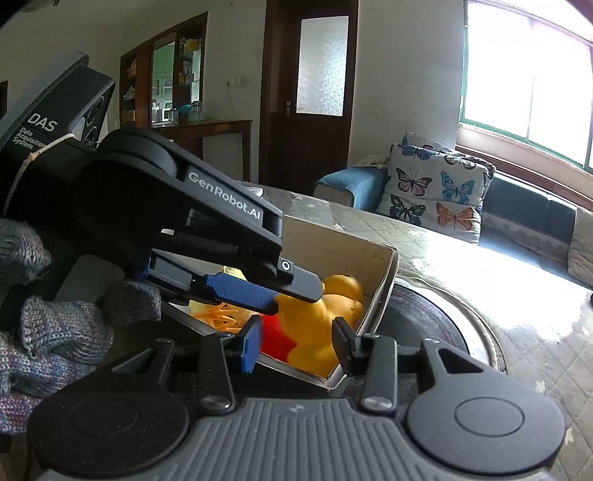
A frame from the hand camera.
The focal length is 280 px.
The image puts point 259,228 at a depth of 0.11 m.
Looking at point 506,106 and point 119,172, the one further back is point 506,106.
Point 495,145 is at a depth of 1.73 m.
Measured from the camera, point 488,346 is 0.24 m away.
